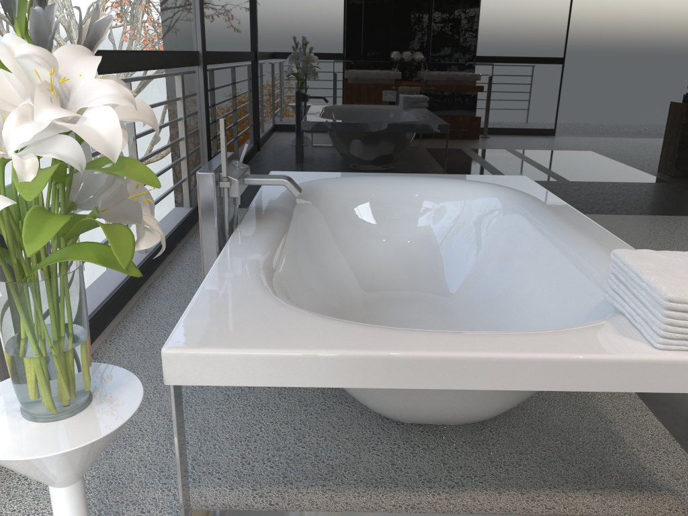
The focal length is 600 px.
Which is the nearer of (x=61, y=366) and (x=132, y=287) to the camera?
(x=61, y=366)

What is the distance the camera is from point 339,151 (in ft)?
13.8

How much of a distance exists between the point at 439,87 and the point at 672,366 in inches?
124

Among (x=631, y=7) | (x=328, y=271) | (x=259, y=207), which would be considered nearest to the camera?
(x=259, y=207)

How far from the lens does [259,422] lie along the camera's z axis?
6.04 feet

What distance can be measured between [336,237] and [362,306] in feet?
1.23

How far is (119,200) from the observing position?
0.96 m

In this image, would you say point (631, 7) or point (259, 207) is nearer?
point (259, 207)

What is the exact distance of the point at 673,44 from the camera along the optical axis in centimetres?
399

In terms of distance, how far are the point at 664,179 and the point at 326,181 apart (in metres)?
2.78

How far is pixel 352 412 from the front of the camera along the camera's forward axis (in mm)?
1905

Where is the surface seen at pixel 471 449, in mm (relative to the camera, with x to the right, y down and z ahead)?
(371, 575, 1737)

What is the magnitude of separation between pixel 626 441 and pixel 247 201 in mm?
3119

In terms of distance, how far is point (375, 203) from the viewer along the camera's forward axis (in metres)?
2.92

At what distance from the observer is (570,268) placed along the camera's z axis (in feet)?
6.45

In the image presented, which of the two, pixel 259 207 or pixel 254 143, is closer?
pixel 259 207

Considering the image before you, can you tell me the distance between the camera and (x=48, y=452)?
947 millimetres

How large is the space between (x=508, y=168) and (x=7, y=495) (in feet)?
11.9

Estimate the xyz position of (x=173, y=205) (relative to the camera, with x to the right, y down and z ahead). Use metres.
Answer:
(-1.26, -0.35, 4.40)

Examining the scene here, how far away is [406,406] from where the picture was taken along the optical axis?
1590 millimetres

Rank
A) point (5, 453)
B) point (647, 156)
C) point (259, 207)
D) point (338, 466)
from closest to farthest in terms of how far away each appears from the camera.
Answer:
point (5, 453), point (338, 466), point (259, 207), point (647, 156)

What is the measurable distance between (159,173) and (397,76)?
7.91 ft

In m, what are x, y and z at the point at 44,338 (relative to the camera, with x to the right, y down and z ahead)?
(-0.49, 0.14, 0.97)
